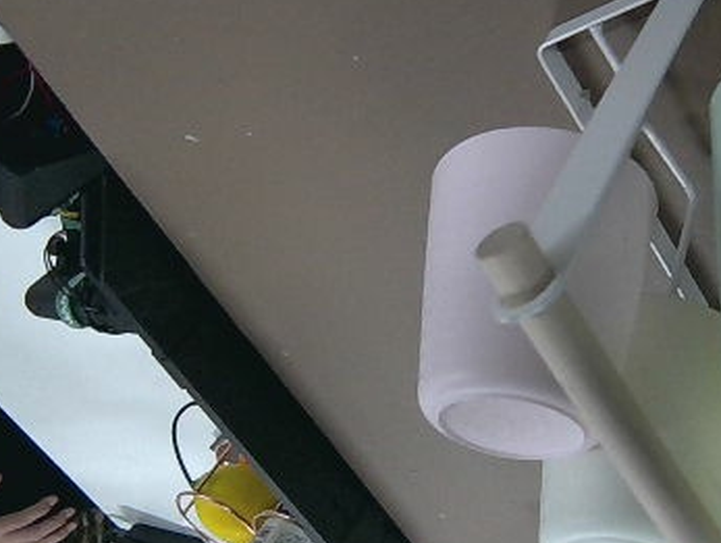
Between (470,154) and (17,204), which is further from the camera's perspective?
(17,204)

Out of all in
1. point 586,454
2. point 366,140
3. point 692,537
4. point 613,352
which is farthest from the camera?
point 366,140

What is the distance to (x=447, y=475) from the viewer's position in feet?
2.055

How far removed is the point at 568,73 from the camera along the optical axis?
1.223ft

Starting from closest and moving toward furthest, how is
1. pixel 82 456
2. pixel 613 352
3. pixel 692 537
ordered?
pixel 692 537 < pixel 613 352 < pixel 82 456

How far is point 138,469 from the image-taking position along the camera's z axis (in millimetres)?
1134

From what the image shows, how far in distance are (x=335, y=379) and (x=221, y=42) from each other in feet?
0.779

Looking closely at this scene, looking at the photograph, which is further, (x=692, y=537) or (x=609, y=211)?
(x=609, y=211)

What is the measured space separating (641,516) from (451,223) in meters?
0.104

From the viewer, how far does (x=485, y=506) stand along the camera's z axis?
630 millimetres

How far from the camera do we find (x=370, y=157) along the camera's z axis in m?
0.468

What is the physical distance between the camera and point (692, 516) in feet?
0.807

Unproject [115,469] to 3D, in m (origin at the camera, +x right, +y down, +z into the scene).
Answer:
(-0.286, 0.231, 1.169)

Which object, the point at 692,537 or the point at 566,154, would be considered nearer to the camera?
the point at 692,537

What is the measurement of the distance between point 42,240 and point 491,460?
49.3cm

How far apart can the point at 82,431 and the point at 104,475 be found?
0.269 feet

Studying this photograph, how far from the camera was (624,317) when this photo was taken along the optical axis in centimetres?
28.4

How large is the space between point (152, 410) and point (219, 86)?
23.37 inches

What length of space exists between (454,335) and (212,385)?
1.205 ft

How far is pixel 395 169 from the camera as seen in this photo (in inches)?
18.34

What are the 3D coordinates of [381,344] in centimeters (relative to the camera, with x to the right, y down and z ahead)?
(1.2, 4.2, 56.7)

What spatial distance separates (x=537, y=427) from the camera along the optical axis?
279 mm

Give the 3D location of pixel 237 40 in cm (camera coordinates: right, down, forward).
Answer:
(-5.8, -10.9, 46.1)
